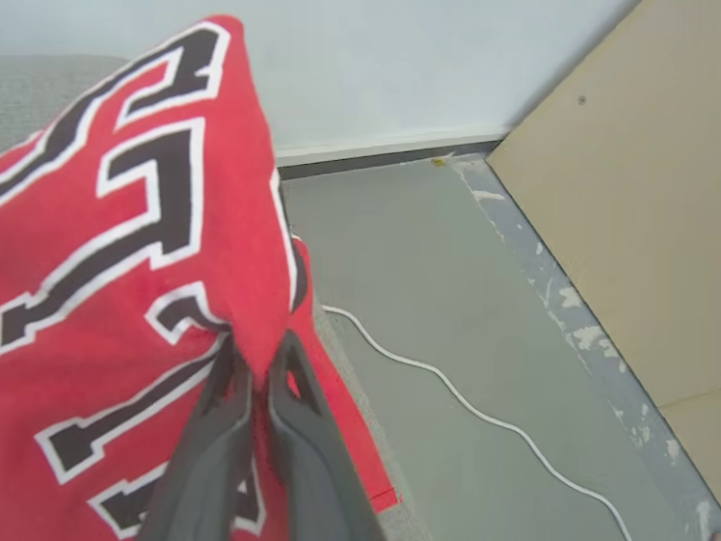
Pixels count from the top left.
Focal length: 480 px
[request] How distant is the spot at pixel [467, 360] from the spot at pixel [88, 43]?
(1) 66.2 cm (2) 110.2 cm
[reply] (1) 66.2 cm
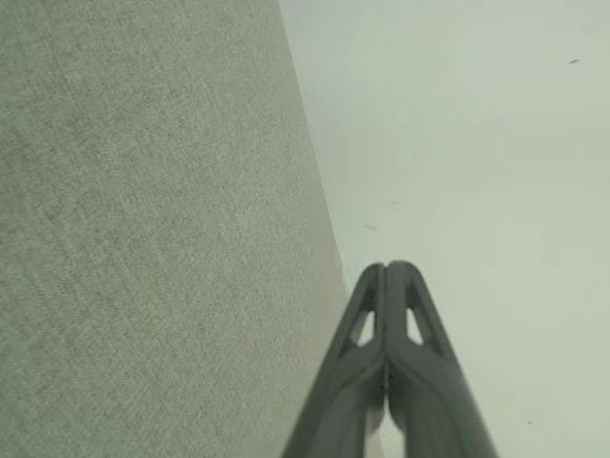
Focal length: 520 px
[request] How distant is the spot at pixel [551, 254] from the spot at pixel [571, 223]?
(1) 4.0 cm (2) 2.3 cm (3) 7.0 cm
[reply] (1) 4.0 cm
